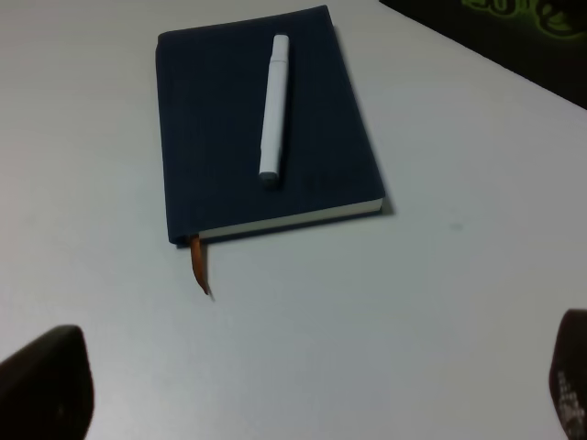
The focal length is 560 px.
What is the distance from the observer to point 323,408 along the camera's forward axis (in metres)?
0.34

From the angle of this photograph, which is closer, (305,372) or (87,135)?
(305,372)

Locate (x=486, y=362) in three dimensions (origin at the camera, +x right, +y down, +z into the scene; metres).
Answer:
(0.119, 0.090, 0.347)

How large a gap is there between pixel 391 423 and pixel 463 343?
0.228 ft

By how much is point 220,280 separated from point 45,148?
0.632 feet

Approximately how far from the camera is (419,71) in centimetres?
48.2

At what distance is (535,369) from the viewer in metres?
0.34

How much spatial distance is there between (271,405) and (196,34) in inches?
12.90

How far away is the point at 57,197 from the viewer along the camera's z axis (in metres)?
0.43

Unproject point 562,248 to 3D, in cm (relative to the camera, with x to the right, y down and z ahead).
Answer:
(18.5, 2.2, 38.6)

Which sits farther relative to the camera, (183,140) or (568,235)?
(183,140)

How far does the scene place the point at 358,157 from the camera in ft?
1.36

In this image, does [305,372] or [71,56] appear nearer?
[305,372]

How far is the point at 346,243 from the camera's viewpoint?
0.40m

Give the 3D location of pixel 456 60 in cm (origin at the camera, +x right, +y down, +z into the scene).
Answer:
(14.2, -13.6, 48.7)

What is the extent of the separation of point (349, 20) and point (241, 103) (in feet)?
0.48

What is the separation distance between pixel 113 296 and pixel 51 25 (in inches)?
11.81

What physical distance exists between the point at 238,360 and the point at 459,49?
33.1 centimetres

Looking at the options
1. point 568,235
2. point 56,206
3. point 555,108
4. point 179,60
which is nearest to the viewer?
point 568,235

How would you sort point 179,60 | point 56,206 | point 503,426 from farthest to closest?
1. point 179,60
2. point 56,206
3. point 503,426

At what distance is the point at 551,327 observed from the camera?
0.36m

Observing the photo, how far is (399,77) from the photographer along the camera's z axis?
0.48 metres

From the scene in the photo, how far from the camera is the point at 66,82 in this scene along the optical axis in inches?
19.37
